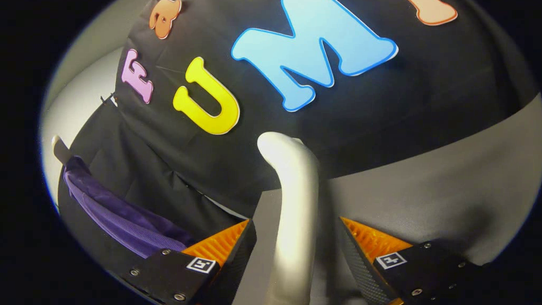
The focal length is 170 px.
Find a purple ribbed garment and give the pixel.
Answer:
(123, 215)

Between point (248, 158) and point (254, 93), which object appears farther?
point (248, 158)

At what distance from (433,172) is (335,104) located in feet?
1.141

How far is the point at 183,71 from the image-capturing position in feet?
1.750

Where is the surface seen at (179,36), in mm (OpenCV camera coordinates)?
(-356, -472, 422)

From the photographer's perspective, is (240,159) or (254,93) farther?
(240,159)

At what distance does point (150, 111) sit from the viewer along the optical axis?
76.1 centimetres

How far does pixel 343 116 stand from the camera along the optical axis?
0.431m

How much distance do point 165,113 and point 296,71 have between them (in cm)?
67.5

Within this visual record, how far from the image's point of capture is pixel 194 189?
97.7 centimetres

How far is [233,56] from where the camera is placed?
0.425 meters

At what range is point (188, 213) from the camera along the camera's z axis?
3.136ft

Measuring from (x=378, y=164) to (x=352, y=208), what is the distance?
39.7 cm

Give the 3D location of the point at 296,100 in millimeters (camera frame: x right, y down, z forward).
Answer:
(70, -165, 461)

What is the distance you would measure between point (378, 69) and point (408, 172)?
0.992 ft

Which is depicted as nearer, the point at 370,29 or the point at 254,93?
the point at 370,29

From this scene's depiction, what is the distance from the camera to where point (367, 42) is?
256 millimetres

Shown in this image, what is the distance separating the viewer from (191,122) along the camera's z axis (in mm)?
696
